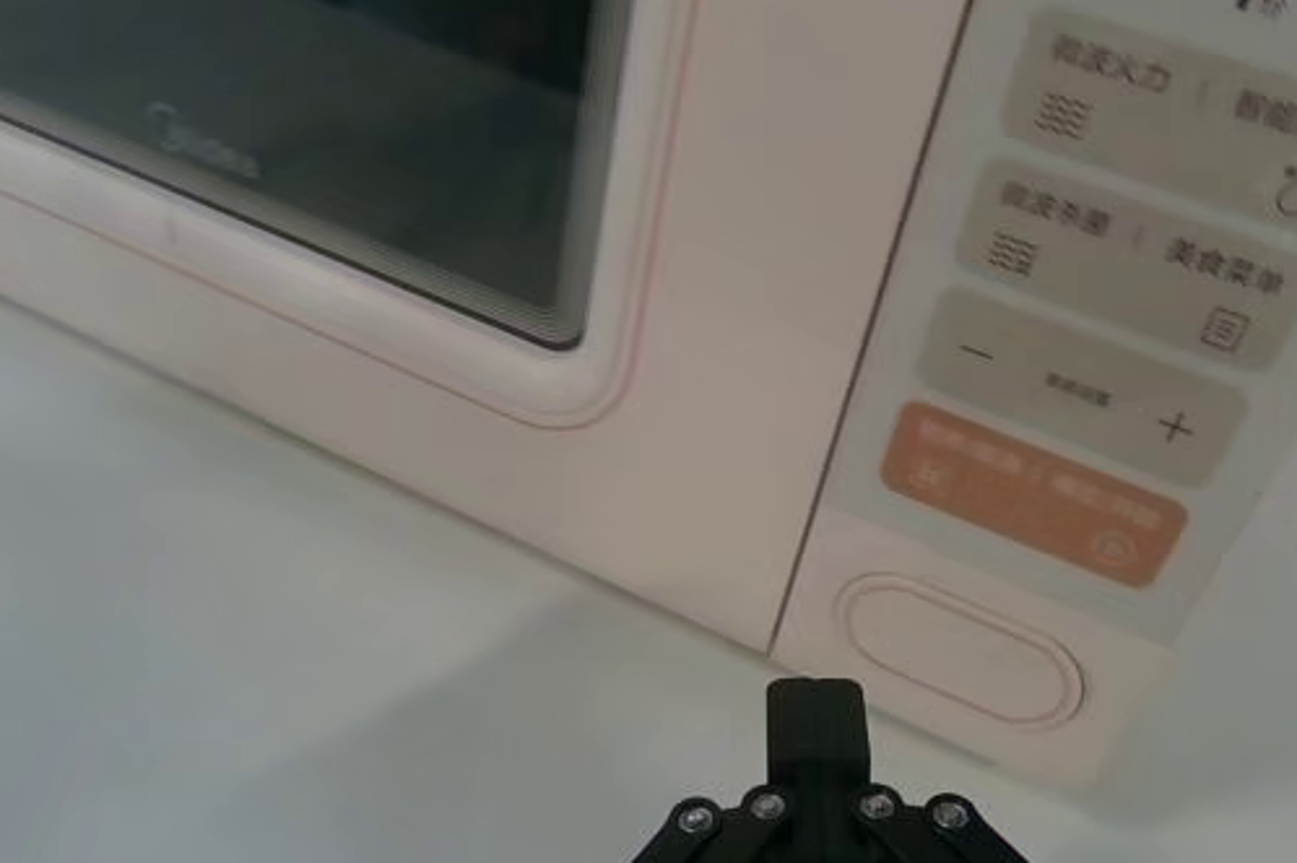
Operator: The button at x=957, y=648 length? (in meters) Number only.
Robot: 0.056
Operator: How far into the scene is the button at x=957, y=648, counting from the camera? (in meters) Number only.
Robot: 0.229
